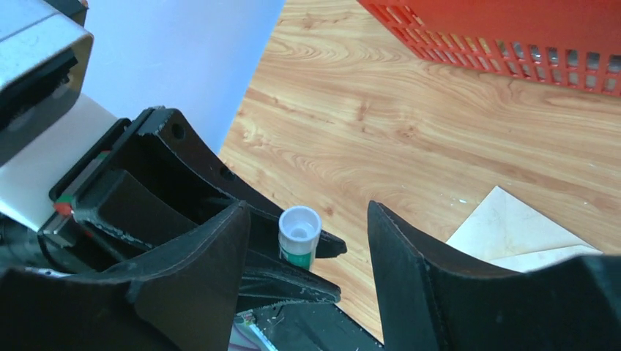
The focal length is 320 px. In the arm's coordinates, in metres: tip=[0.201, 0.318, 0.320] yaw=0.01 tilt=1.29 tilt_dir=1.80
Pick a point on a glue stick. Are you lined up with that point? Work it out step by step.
Glue stick: at (300, 219)
Going straight down, the gripper lands at: (294, 211)
Error right in the image ≈ 0.003 m
Error up in the image ≈ -0.004 m
Image right, in the arm's axes = (cos(yaw), sin(yaw)) = (cos(0.01), sin(0.01)) = (1.000, 0.010)
Image up, in the arm's axes = (-sin(yaw), cos(yaw)) = (-0.010, 1.000)
Move = error right · image right + error up · image up = 0.003 · (1.000, 0.010) + (-0.004) · (-0.010, 1.000) = (0.003, -0.004) m
Goal = tip + move = (0.201, 0.318) + (0.003, -0.004) = (0.204, 0.314) m
Length of the move = √(0.003² + (-0.004)²) = 0.005 m
Lined up (within 0.02 m)? 0.005 < 0.02, so yes
